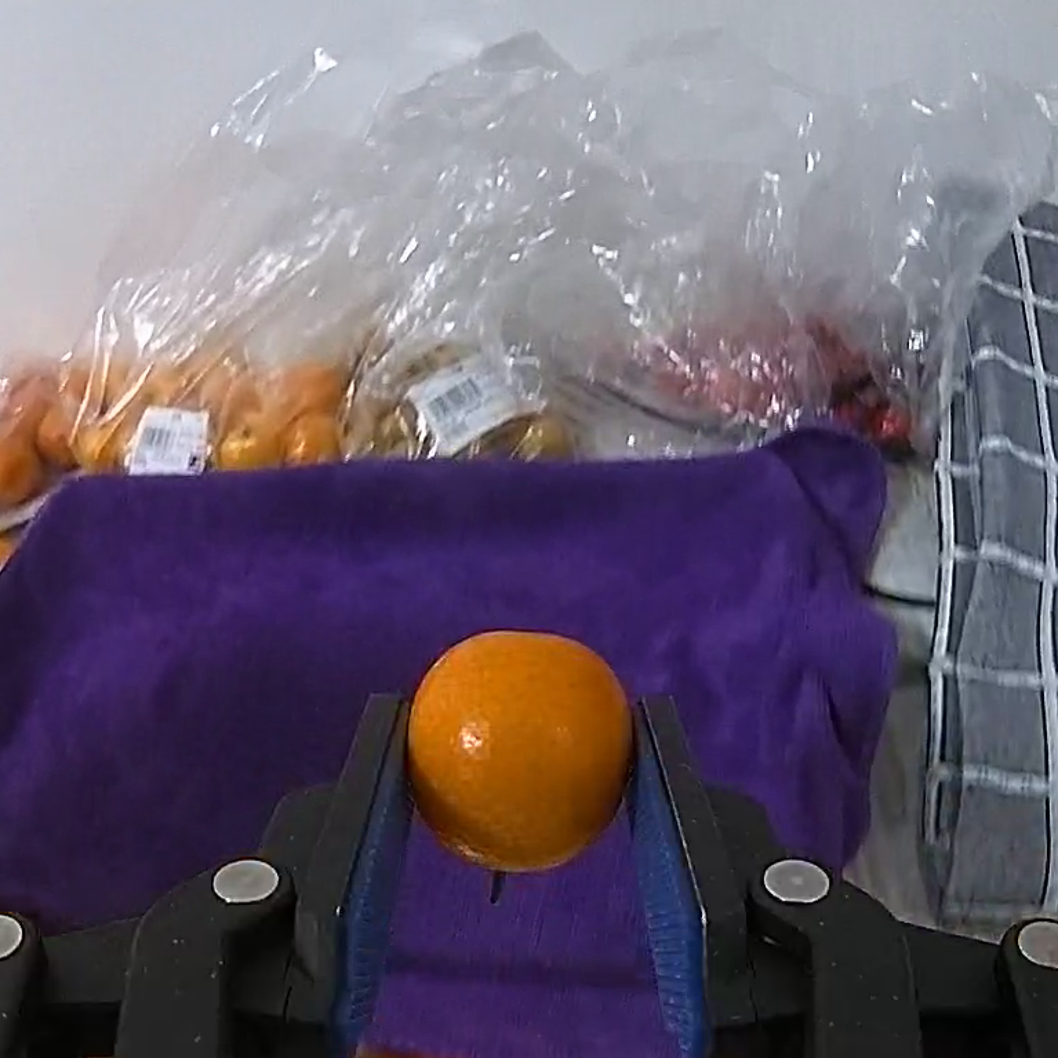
Measured in 3D, the distance from the purple towel at (177, 651) to the round orange at (522, 720) is 26cm.
The real-world width of the round orange at (522, 720) is close to 3cm.
The round orange at (522, 720) lies at roughly 10cm from the camera.
